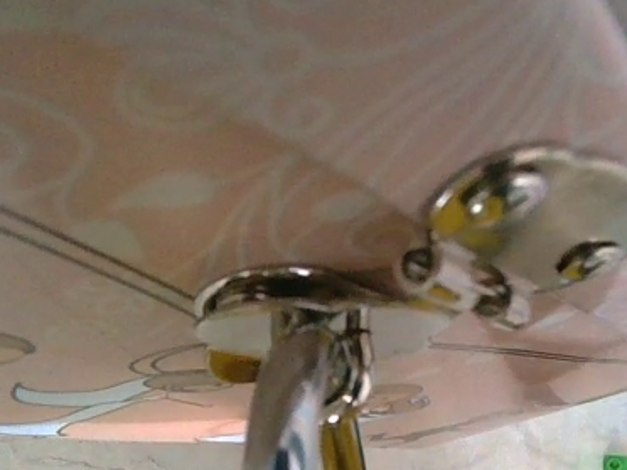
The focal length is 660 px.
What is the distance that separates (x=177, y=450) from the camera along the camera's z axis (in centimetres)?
16.8

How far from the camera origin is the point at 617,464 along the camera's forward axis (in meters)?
0.43

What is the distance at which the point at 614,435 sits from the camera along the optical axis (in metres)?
0.47

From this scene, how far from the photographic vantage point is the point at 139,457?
15.9cm

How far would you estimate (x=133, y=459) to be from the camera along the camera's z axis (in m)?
0.16

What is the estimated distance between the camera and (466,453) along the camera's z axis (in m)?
0.29

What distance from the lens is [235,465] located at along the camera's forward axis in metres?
0.18
